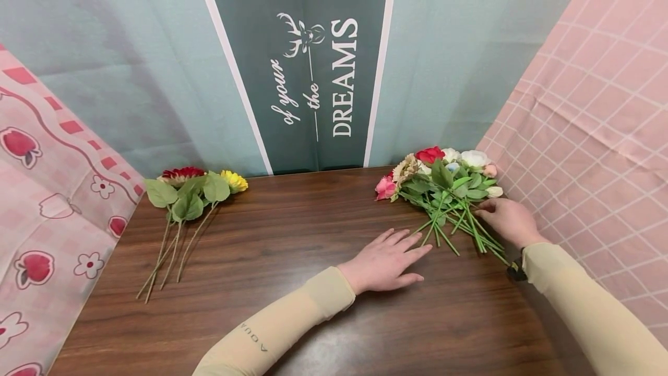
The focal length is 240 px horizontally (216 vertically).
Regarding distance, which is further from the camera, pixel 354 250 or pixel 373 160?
pixel 373 160

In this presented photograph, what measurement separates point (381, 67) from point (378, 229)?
40.1 cm

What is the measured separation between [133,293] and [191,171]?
306mm

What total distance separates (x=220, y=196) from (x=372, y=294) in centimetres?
44.8

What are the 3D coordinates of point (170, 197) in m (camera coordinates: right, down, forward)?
(-0.405, 0.026, 0.614)

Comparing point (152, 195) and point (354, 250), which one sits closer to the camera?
point (354, 250)

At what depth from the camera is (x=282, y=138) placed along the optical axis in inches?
25.36

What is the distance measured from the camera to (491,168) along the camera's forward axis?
68.1 cm

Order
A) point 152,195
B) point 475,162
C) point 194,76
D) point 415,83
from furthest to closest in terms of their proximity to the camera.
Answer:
point 475,162, point 152,195, point 415,83, point 194,76

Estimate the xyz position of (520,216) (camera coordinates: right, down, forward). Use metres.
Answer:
(0.382, 0.061, 0.479)

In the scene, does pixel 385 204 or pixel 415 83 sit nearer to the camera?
pixel 415 83

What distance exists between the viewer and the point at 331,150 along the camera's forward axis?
686 millimetres

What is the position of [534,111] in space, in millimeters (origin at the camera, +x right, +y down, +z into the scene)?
(473, -195, 553)

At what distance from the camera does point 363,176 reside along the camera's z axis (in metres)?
0.74

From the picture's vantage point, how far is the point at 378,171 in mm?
760

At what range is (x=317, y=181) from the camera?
721 mm

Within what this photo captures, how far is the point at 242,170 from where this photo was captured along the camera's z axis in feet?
2.34

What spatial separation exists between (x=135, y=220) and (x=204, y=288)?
0.984 ft

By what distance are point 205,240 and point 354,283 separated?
1.267ft

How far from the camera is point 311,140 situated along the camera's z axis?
641 mm

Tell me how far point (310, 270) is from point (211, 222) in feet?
0.95

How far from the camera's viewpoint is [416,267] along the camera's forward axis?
0.52 m

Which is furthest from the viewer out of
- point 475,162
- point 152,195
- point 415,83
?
point 475,162
